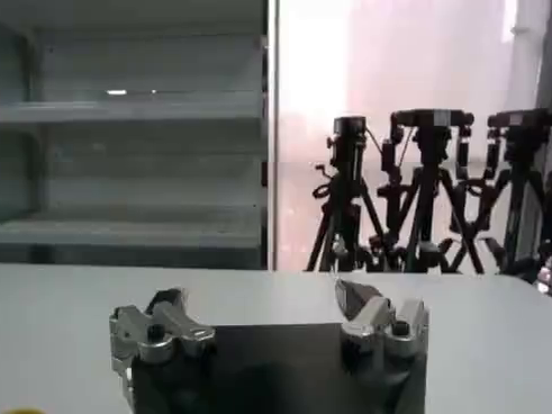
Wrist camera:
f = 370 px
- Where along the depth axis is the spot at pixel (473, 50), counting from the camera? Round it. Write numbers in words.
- one hundred fifty-two centimetres
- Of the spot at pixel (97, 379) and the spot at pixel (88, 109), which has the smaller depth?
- the spot at pixel (97, 379)
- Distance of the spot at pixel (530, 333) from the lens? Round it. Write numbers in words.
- forty-two centimetres
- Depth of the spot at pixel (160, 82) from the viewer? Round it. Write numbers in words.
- one hundred thirty-eight centimetres
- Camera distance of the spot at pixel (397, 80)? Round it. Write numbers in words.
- one hundred fifty-two centimetres
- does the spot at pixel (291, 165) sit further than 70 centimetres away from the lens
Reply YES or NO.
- YES
